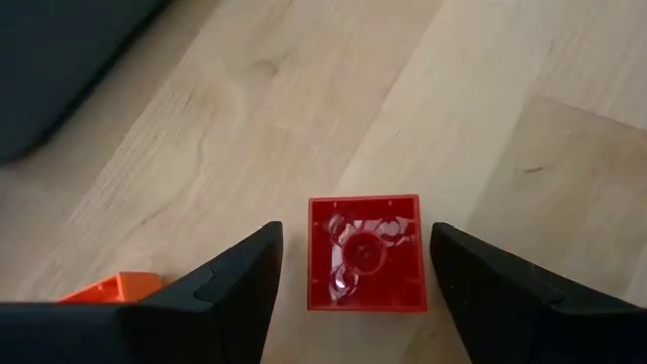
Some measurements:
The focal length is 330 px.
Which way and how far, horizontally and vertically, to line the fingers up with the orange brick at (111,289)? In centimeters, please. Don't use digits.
Left: eight centimetres, then down: one centimetre.
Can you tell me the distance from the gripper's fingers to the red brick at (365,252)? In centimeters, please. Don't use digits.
Two centimetres.
